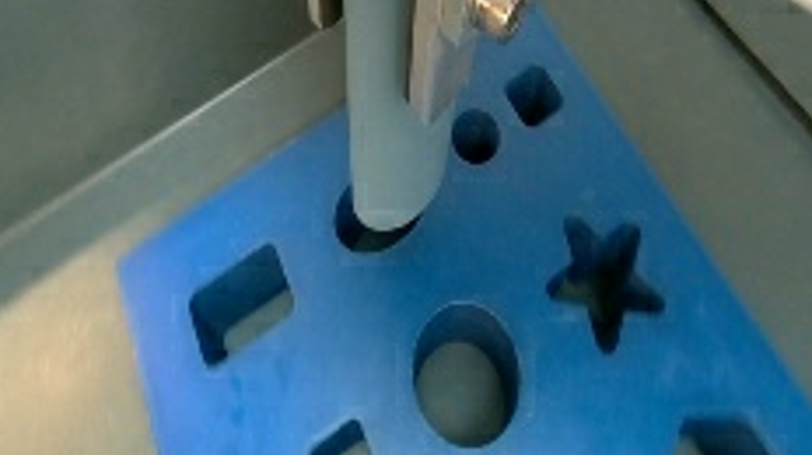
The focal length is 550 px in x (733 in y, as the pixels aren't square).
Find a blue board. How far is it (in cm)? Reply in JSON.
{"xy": [610, 337], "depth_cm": 23.0}
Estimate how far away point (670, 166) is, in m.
0.30
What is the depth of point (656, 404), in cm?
20.9
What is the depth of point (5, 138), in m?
0.30
